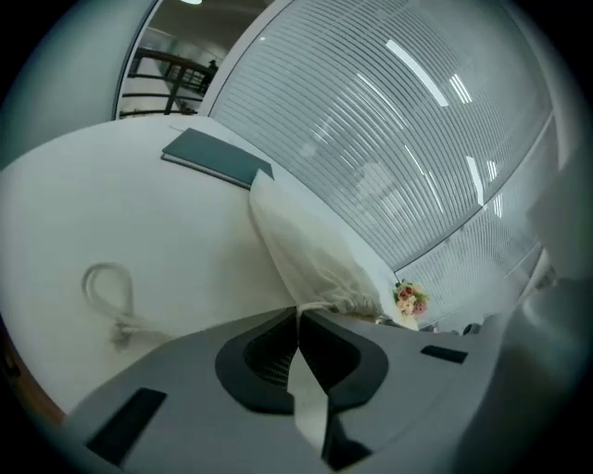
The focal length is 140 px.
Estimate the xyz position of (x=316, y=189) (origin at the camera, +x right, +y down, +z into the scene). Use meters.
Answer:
(0.076, -0.179, 0.482)

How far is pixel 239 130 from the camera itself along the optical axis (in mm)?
393

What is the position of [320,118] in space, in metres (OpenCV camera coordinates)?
(0.076, -0.370, 0.347)

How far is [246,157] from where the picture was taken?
0.921 ft

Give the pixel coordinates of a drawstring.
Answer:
[322,303]

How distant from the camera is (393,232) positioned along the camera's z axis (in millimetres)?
526

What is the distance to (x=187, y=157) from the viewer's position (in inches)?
6.53

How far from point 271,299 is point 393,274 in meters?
0.690

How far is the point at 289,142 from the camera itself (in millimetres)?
403

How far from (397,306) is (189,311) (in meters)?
0.571

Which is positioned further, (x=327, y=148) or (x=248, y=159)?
(x=327, y=148)

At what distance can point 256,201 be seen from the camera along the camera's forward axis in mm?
218

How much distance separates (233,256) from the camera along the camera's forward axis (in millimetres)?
144

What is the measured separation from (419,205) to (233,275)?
650 millimetres

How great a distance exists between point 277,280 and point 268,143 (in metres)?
0.455

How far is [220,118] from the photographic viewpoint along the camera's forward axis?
0.367 m

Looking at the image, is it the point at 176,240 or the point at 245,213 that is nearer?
the point at 176,240

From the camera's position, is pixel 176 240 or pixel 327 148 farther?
pixel 327 148
